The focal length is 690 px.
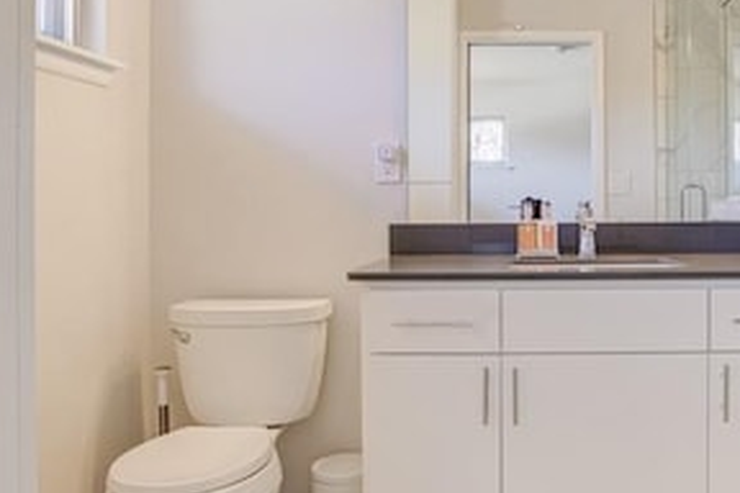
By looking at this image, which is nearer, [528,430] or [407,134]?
[528,430]

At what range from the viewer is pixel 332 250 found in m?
2.28

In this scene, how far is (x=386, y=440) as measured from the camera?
5.57 feet

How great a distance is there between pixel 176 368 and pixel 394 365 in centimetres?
91

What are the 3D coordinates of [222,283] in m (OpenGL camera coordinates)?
(-0.43, -0.11, -2.36)

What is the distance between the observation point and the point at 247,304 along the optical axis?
218 cm

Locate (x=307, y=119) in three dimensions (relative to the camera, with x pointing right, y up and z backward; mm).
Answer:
(-173, 407, -2277)

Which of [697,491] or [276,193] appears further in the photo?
[276,193]

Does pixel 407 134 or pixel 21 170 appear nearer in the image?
pixel 21 170

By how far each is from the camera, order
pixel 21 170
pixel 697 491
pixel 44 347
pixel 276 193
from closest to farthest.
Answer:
pixel 21 170 → pixel 697 491 → pixel 44 347 → pixel 276 193

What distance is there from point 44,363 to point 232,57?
3.33 feet

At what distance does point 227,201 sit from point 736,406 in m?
1.62

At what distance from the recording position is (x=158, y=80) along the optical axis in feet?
7.78

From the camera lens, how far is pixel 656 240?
2075 mm

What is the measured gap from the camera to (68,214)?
6.70 ft

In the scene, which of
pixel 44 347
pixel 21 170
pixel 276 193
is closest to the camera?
pixel 21 170

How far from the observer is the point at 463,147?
7.11 ft

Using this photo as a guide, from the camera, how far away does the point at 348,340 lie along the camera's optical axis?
2.27m

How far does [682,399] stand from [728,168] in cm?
88

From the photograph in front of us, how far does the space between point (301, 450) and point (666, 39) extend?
1737 millimetres

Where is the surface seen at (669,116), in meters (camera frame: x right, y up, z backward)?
(0.96, 0.41, -2.04)

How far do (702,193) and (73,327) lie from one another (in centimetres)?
184

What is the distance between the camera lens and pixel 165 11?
2.36 metres
